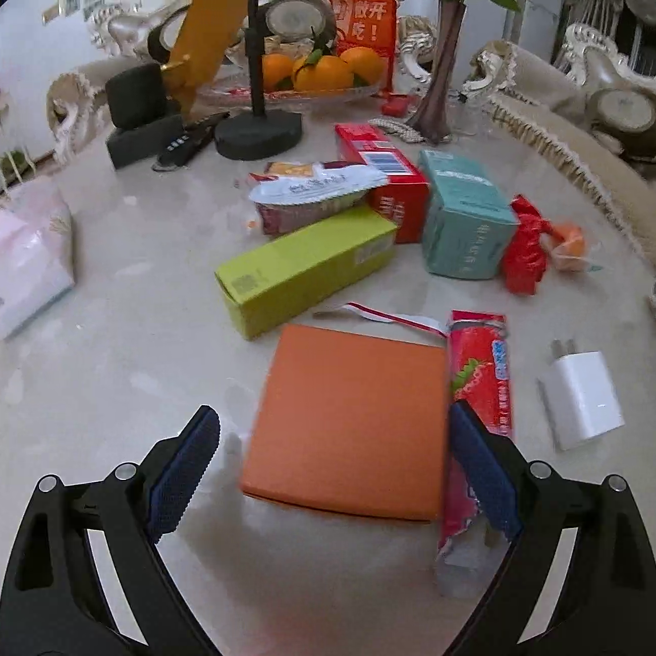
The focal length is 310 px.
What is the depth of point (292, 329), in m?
0.121
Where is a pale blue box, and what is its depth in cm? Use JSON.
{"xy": [471, 224], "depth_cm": 14.8}
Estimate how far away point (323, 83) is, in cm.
29.4
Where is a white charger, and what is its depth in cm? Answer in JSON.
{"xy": [577, 386], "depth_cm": 11.2}
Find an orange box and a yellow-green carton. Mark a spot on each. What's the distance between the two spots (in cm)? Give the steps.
Orange box: at (350, 429), depth ~ 10.0 cm
Yellow-green carton: at (280, 278), depth ~ 13.6 cm
Offset in the image plane ~ 6.3 cm
Depth offset = 13.6 - 10.0 = 3.6 cm
Total distance = sqrt(offset in the image plane**2 + depth offset**2) = sqrt(6.3**2 + 3.6**2) = 7.3 cm
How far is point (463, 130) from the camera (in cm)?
34.7
